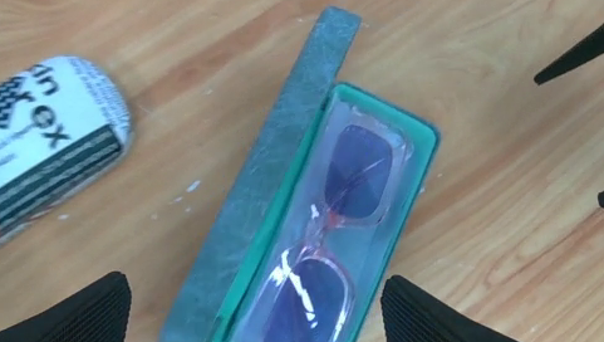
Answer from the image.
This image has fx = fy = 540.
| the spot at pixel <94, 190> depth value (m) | 0.28 |
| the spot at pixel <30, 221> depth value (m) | 0.27 |
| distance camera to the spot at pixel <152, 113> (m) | 0.30 |
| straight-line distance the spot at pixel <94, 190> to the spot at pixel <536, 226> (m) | 0.25 |
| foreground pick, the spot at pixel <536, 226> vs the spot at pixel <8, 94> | spot at pixel <8, 94> |
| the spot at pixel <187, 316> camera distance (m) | 0.20 |
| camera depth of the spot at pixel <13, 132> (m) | 0.24 |
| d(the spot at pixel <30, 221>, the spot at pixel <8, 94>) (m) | 0.07 |
